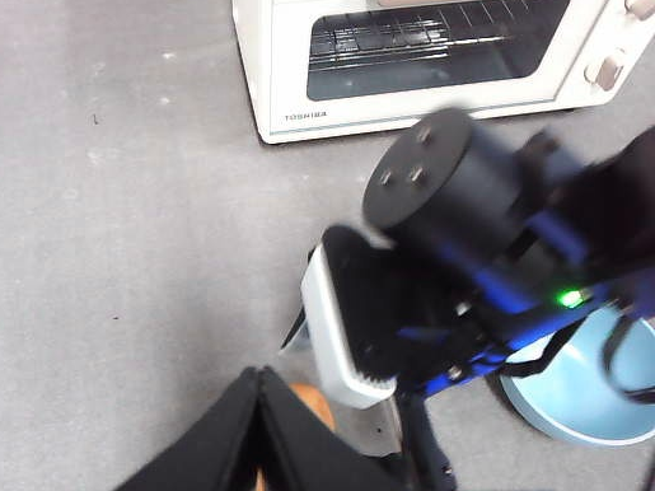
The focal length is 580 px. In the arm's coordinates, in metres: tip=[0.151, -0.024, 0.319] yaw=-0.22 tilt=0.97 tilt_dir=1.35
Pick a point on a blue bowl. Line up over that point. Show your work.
Blue bowl: pixel (604, 394)
Going straight down, the gripper lands: below the image
Offset right in the image ≈ 0.259 m
Offset up in the image ≈ 0.125 m
Image right, in the arm's axes = (cos(yaw), sin(yaw)) = (cos(-0.22), sin(-0.22)) = (0.976, -0.218)
Image up, in the arm's axes = (-sin(yaw), cos(yaw)) = (0.218, 0.976)
Move = offset right × image right + offset up × image up = 0.259 × (0.976, -0.218) + 0.125 × (0.218, 0.976) = (0.280, 0.066) m
Goal = tip + move = (0.151, -0.024) + (0.280, 0.066) = (0.431, 0.042) m
Length of the move = √(0.280² + 0.066²) = 0.288 m
Already lined up (within 0.02 m)? 0.288 ≥ 0.02, so no
